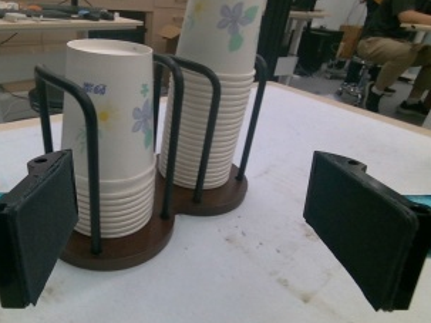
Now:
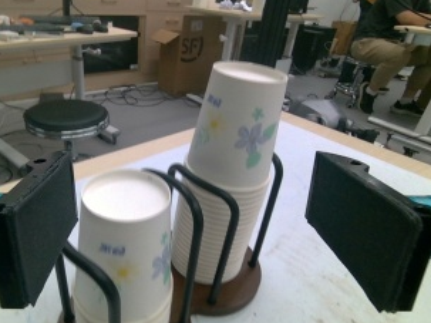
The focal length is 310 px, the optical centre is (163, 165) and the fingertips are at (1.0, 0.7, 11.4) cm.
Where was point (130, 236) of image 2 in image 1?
[110, 75]
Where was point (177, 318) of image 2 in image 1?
[160, 209]
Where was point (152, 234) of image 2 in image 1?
[132, 77]
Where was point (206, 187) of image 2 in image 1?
[190, 64]
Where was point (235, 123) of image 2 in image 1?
[217, 1]
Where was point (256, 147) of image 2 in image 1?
[238, 28]
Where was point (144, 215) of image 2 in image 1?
[124, 55]
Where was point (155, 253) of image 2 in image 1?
[135, 103]
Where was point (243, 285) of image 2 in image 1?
[229, 192]
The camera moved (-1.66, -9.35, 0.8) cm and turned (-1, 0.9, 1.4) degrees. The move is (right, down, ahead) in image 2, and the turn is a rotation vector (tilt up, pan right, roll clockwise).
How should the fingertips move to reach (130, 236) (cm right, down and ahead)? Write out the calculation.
Match in image 1: (110, 75)
Lens distortion: small
With the camera's turn undone = (110, 75) rotated by (1, -0.9, -1.4) degrees = (102, 70)
Shift in y = 70 - 236 = -166 px
Pixels from centre = 70 - 165 = -95 px
Depth = (focal length × move down - pixels from centre × move ahead) / shift = (310 × (-9.35) - (-95) × 0.8) / (-166) = (-2898.5 - (-76)) / (-166) = -2822.5 / (-166) = 17.0 cm
Right of the camera = (x - centre x) × depth / focal length = (130 - 163) × 17.0 / 310 = -1.8 cm
Down from the camera = (y - centre y) × depth / focal length = (236 - 165) × 17.0 / 310 = 3.9 cm
From the fingertips = (right, down, depth) - fingertips = (-1.8, 3.9, 17.0) - (1.0, 0.7, 11.4) = (-2.8, 3.2, 5.6) cm
Between the fingers? no
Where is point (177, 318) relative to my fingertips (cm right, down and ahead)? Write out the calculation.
Match in image 1: (160, 209)
Lens distortion: small
With the camera's turn undone = (160, 209) rotated by (1, -0.9, -1.4) degrees = (156, 204)
Shift in y = 204 - 318 = -114 px
Pixels from centre = 204 - 165 = 39 px
Depth = (focal length × move down - pixels from centre × move ahead) / shift = (310 × (-9.35) - 39 × 0.8) / (-114) = (-2898.5 - 31.2) / (-114) = -2929.7 / (-114) = 25.7 cm
Right of the camera = (x - centre x) × depth / focal length = (177 - 163) × 25.7 / 310 = 1.2 cm
Down from the camera = (y - centre y) × depth / focal length = (318 - 165) × 25.7 / 310 = 12.7 cm
From the fingertips = (right, down, depth) - fingertips = (1.2, 12.7, 25.7) - (1.0, 0.7, 11.4) = (0.2, 12.0, 14.3) cm
Between the fingers? no
